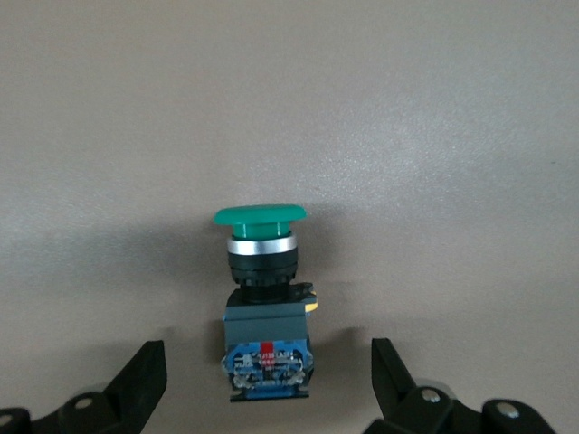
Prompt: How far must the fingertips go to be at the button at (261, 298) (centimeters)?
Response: 3.6 cm

